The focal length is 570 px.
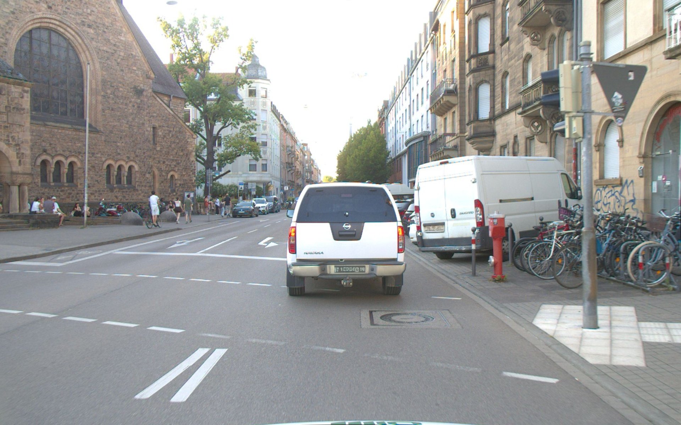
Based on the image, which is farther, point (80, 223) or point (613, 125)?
point (80, 223)

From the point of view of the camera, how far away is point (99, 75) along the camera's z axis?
40.6m

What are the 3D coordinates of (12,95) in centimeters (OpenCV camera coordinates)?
(-1571, -508, 2694)

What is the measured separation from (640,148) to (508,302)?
10865 mm

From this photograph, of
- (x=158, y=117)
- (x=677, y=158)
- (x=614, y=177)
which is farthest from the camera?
(x=158, y=117)

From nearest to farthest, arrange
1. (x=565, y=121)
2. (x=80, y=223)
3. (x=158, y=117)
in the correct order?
(x=565, y=121)
(x=80, y=223)
(x=158, y=117)

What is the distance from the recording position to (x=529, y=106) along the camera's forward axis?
23.4m

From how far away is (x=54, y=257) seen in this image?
1679 cm

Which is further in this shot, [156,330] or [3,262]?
[3,262]

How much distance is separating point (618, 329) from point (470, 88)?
1141 inches

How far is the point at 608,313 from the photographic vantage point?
7.28 metres

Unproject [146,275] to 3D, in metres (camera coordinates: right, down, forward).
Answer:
(-4.09, 1.30, 11.73)

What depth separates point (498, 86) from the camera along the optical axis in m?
31.5

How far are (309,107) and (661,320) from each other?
45148 mm

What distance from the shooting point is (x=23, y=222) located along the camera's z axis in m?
26.3

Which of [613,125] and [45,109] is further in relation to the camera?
[45,109]

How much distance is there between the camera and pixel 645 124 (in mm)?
16436

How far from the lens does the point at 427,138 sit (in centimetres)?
4613

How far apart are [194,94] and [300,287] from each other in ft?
208

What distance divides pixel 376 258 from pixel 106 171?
37.6 m

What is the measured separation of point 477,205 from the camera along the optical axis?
519 inches

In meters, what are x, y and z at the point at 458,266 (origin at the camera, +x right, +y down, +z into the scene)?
(2.55, 1.24, 12.97)

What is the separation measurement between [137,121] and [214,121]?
27516mm
